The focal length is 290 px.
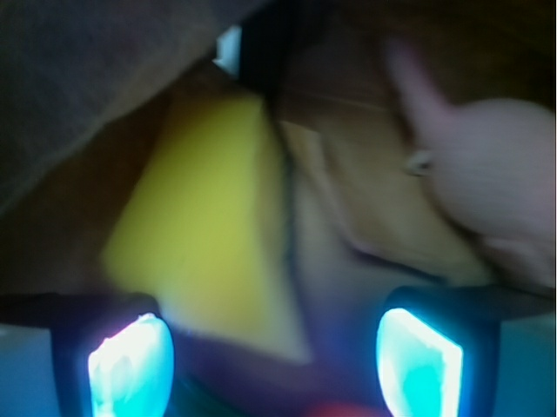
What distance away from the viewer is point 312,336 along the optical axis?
0.254 feet

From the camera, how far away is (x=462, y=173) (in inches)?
2.50

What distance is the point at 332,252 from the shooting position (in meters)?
0.084

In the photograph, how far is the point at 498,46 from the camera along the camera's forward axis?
0.079 metres

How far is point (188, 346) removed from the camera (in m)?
0.079

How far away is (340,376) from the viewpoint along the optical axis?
0.244 ft

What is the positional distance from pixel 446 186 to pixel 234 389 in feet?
0.251

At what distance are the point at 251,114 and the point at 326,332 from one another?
6.9 cm

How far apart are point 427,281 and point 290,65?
0.077 metres

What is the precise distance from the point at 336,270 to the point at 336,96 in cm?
5.5

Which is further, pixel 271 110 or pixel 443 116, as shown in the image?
pixel 271 110

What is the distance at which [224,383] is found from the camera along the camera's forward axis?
0.076m

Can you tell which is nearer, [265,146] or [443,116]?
[443,116]

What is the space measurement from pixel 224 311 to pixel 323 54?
0.083 meters

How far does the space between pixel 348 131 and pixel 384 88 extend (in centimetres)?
1.8

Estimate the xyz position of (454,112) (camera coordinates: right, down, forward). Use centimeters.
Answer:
(4.5, -2.4, 6.5)

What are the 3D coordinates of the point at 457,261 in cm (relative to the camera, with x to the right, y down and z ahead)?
(5.4, 1.4, 7.7)

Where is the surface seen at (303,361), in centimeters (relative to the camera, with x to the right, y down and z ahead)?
(1.0, 4.0, 7.6)

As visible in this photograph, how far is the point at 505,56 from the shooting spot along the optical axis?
80 mm

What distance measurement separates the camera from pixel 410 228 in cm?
8.0
